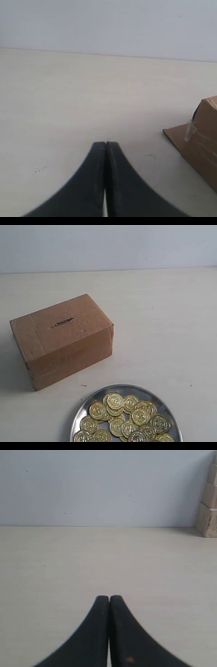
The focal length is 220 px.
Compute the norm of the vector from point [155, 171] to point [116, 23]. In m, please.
0.420 m
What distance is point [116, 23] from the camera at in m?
0.595 m
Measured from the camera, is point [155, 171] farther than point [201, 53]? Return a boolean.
false
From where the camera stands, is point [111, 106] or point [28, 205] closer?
point [28, 205]
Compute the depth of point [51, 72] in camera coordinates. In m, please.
0.549 m
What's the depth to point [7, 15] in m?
0.587 m
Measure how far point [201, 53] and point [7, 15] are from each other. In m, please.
0.551 m
